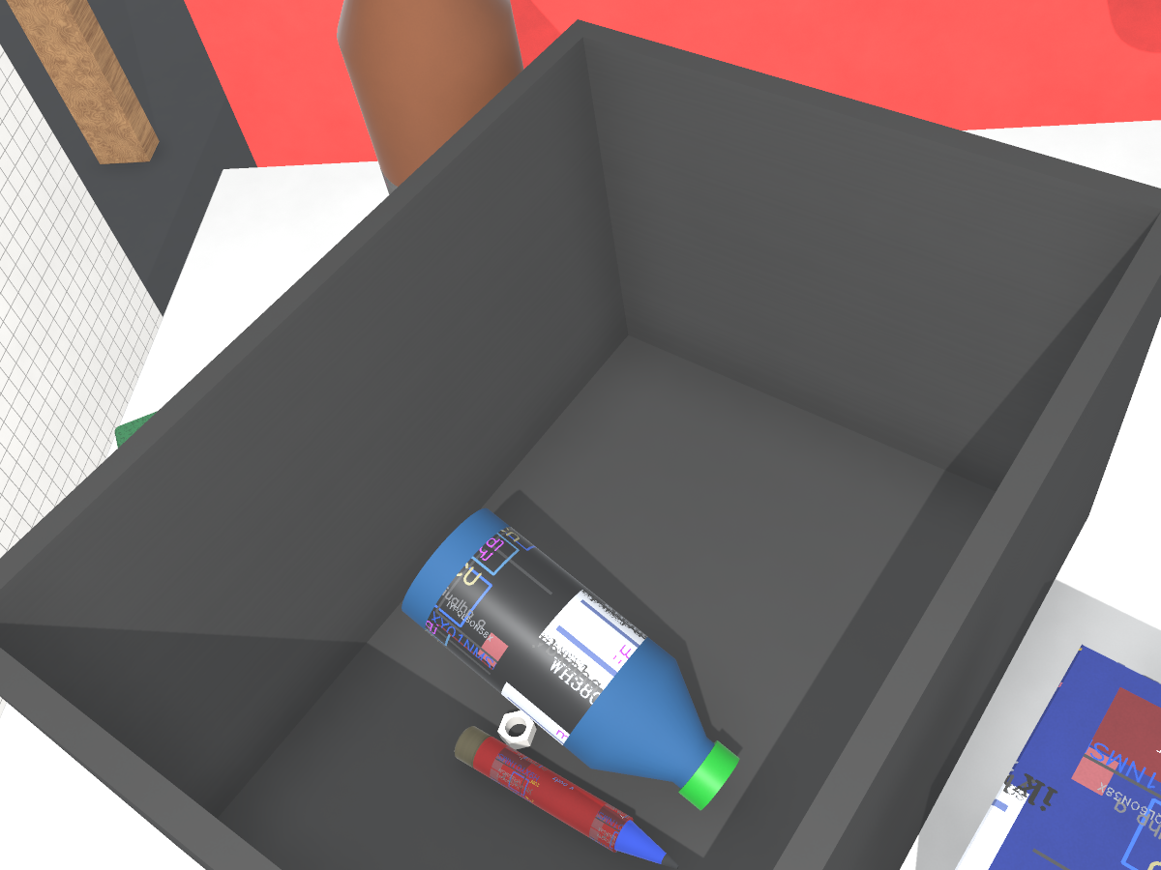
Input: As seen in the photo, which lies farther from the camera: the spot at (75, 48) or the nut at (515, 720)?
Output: the spot at (75, 48)
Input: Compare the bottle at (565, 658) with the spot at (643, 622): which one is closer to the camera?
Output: the bottle at (565, 658)
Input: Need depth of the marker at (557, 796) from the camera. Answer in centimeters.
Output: 55.6 centimetres
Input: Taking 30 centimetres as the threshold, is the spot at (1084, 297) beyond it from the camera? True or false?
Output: true
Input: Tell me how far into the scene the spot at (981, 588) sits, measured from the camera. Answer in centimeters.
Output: 37.2 centimetres
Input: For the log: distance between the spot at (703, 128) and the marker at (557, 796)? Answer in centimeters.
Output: 32.7 centimetres
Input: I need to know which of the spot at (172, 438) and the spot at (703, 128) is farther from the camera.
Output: the spot at (703, 128)
